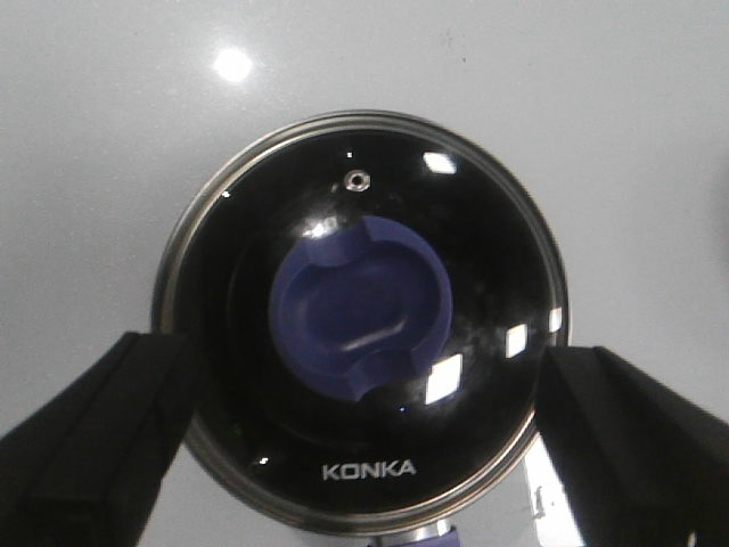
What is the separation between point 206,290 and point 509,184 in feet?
0.45

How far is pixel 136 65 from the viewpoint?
34.1 cm

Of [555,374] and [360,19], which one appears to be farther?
[360,19]

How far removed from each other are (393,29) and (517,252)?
0.585 ft

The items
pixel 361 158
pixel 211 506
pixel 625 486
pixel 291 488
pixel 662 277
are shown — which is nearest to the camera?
pixel 625 486

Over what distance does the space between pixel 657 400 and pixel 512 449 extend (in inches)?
6.09

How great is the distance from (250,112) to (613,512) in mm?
304

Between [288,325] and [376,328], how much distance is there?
0.097 ft

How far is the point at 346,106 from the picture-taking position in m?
0.34

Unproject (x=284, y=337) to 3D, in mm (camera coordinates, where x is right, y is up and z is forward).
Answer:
(-27, -30, 185)

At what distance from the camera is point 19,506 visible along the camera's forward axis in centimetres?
6.6

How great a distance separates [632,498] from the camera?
0.07 meters

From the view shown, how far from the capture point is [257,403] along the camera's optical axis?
0.23 metres

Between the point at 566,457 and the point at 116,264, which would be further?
the point at 116,264

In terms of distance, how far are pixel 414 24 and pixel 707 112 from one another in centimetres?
18.7

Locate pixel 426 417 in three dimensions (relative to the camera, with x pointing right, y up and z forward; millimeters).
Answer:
(24, -67, 223)

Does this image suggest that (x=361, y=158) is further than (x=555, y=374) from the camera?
Yes

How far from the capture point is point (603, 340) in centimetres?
32.2

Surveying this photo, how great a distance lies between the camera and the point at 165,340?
0.338 ft

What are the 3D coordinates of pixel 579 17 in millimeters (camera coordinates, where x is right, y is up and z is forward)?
(133, 143, 349)

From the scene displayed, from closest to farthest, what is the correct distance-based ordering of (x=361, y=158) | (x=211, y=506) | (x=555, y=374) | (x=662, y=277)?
(x=555, y=374)
(x=361, y=158)
(x=211, y=506)
(x=662, y=277)

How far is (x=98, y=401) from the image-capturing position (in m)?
0.09

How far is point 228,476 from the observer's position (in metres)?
0.23
